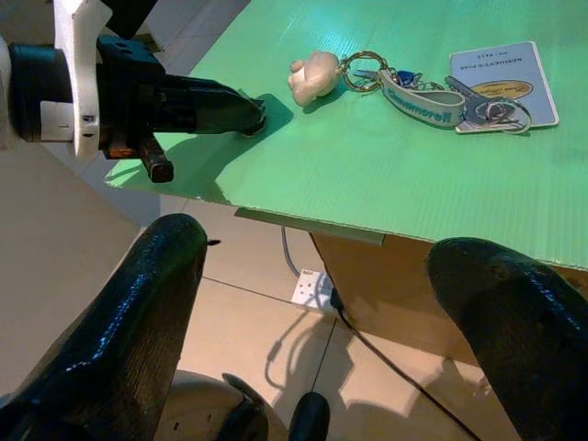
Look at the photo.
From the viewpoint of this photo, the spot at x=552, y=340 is 6.3 cm away.
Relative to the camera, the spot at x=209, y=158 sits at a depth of 26.7 cm.
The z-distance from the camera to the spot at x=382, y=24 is 30.1 cm.
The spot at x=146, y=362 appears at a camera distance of 6.5 cm.
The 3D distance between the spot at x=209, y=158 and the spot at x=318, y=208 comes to 10.1 cm.
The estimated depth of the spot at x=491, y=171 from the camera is 19.1 cm.
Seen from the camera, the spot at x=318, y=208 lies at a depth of 21.1 cm.
